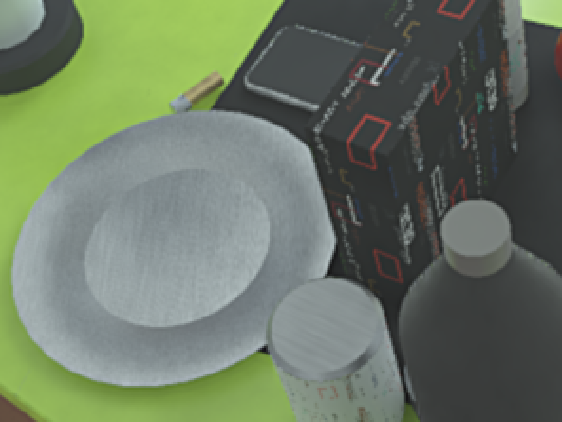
closer to viewer the plate @ <169, 248> vs the bottle @ <498, 396>: bottle
farther from lens, the spot at <238, 63> or the spot at <416, 421>: spot at <238, 63>
nearest pick (the spot at <426, 194>, the spot at <441, 329>): spot at <441, 329>
point-to-point distance the bottle @ <498, 396>–the plate @ <169, 248> (m): 0.431
d(the spot at <462, 8>, the spot at <441, 329>) (m): 0.297
farthest of the spot at <223, 274> and the spot at <462, 8>: spot at <223, 274>
camera range to the spot at <194, 191> (m): 0.982
